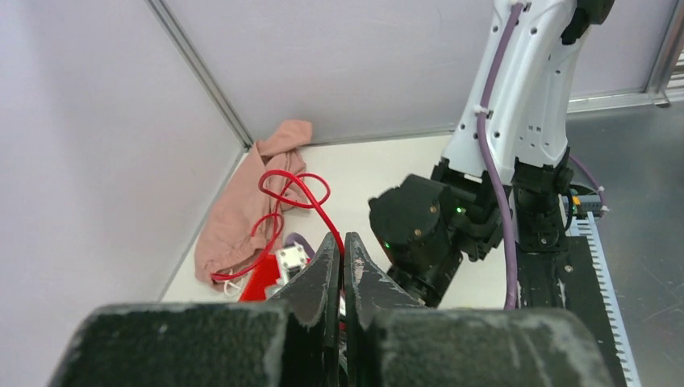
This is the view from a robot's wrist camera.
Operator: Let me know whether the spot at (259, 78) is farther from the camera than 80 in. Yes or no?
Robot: no
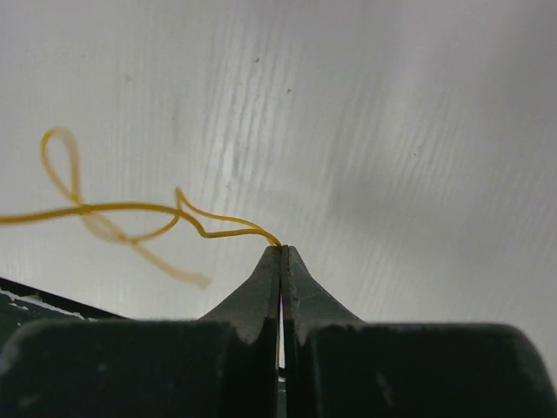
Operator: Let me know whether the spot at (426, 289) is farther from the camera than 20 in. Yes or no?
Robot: no
